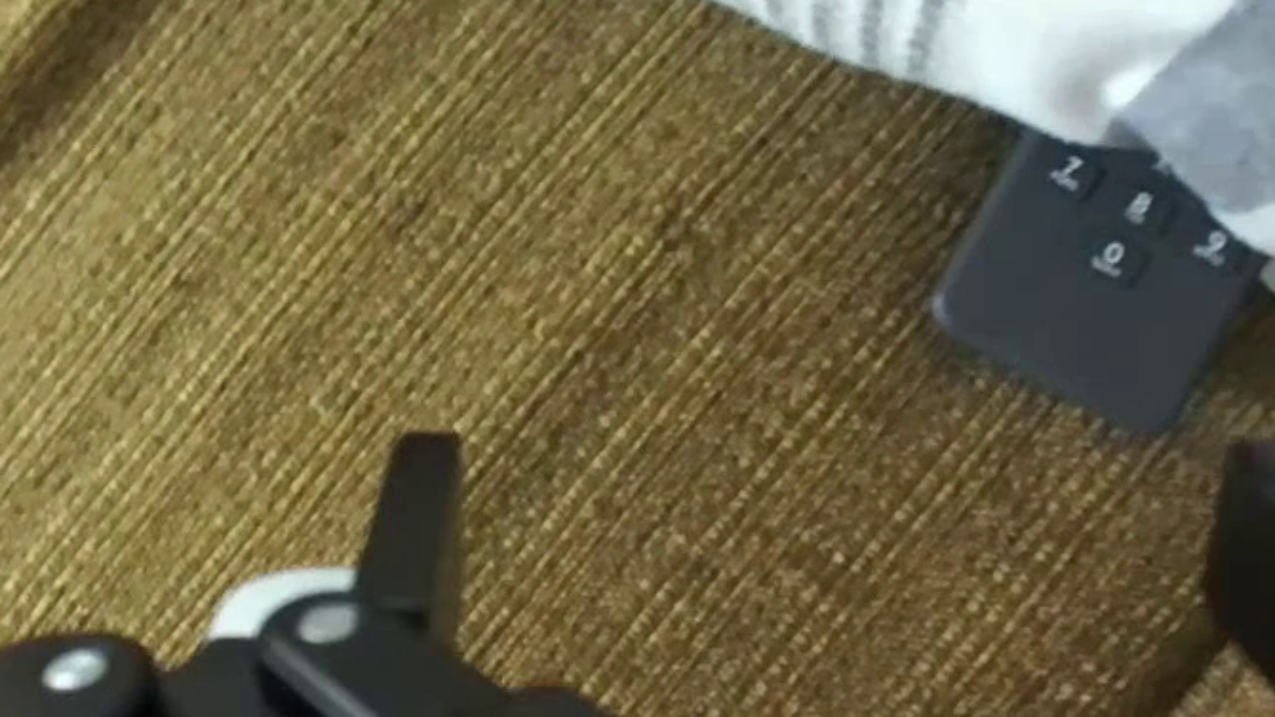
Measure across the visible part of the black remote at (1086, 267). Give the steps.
Actual span ≈ 4.4 cm
Edges: (981, 208), (1219, 343)
Span in pixels = √((1219 − 981)² + (343 − 208)²) = 274 px
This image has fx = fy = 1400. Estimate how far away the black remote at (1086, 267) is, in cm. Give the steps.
Depth = focal length × actual span ÷ span in pixels = 1400 × 4.4 ÷ 274 = 22.5 cm
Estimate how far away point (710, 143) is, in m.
0.254
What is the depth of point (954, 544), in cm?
25.0
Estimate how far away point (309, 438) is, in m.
0.260
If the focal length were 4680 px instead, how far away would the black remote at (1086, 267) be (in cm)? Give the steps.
Depth = focal length × actual span ÷ span in pixels = 4680 × 4.4 ÷ 274 = 75.2 cm
